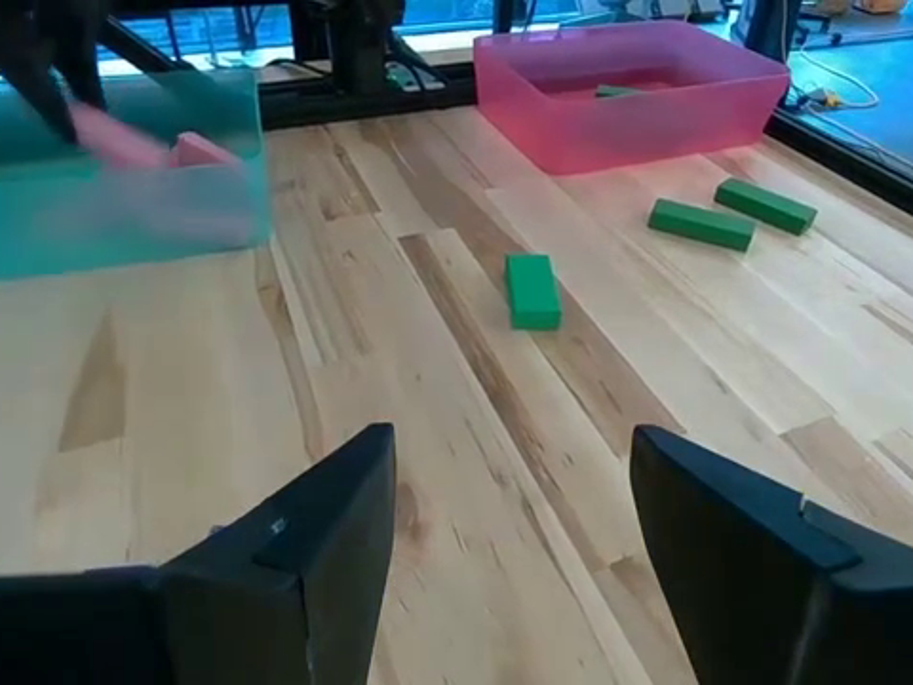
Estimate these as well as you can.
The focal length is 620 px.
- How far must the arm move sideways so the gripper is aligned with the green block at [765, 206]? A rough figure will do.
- Should be 218mm to the right.
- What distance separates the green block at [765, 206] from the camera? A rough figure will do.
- About 481mm from the camera.
